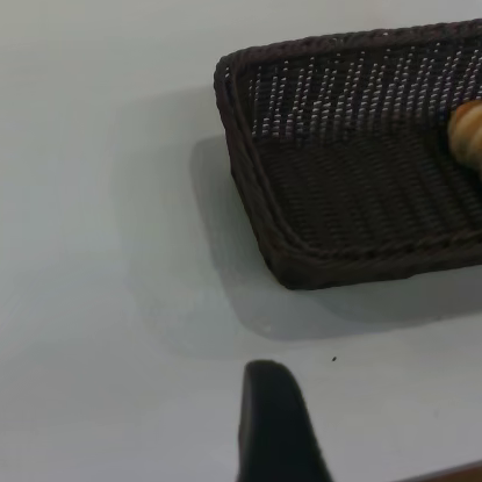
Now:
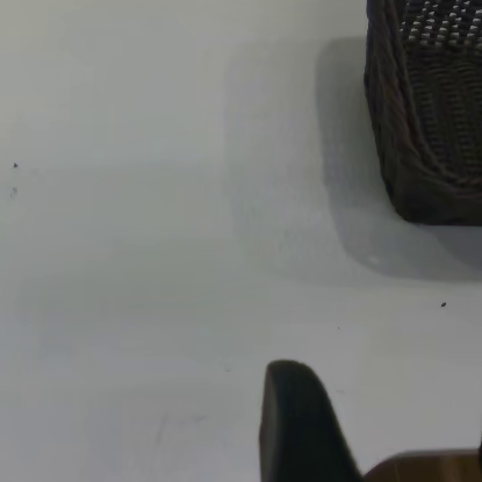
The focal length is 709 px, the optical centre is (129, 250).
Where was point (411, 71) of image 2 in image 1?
[270, 159]
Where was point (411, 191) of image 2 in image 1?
[285, 265]
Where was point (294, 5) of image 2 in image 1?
[162, 114]
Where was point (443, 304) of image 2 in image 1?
[333, 359]
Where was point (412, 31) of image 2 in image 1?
[264, 127]
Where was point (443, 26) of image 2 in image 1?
[289, 118]
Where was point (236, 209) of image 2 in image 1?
[140, 302]
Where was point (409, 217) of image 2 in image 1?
[291, 286]
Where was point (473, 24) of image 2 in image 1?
[313, 114]
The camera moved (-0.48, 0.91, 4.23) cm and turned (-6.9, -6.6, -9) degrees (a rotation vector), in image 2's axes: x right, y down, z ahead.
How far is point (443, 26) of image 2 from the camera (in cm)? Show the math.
Same point in image 1: (289, 118)
Lens distortion: too large to triangulate
Depth ≈ 50.3 cm
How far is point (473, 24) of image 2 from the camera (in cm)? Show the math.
Same point in image 1: (313, 114)
Lens distortion: too large to triangulate
Depth ≈ 50.2 cm
